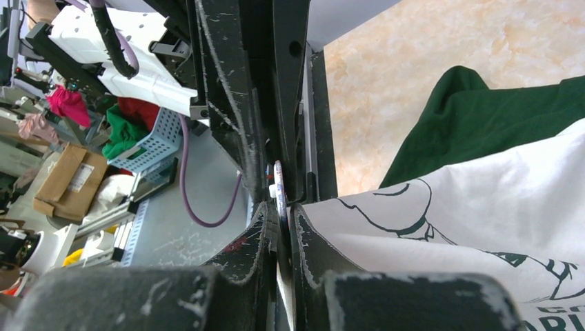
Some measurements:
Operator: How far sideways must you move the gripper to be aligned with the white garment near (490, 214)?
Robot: Right by 19.3 cm
